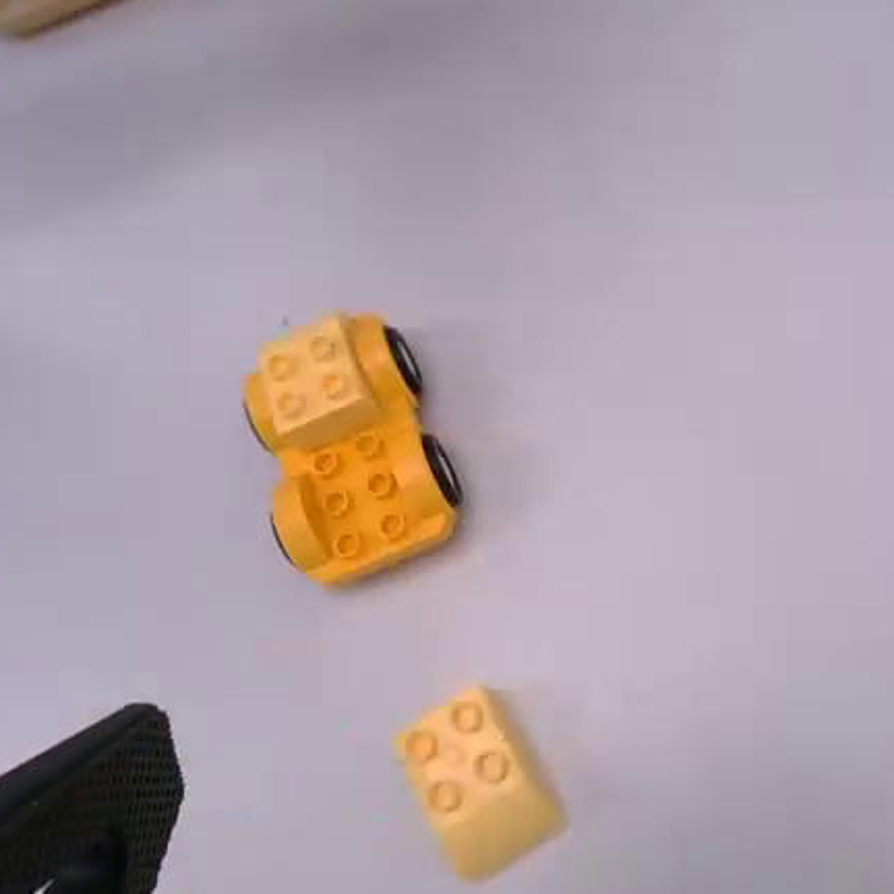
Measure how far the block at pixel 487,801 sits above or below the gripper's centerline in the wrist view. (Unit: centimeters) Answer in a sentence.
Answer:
On the wrist cam picture, the block at pixel 487,801 is away from where the fingers aim, vertically, by 11.9 cm down.
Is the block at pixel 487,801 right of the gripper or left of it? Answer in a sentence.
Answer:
The block at pixel 487,801 is positioned to the gripper's left.
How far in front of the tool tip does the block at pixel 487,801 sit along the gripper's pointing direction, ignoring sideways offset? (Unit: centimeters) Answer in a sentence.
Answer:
Counting only the direction the gripper points, the block at pixel 487,801 is ahead of the jaw tips by 9.4 cm.
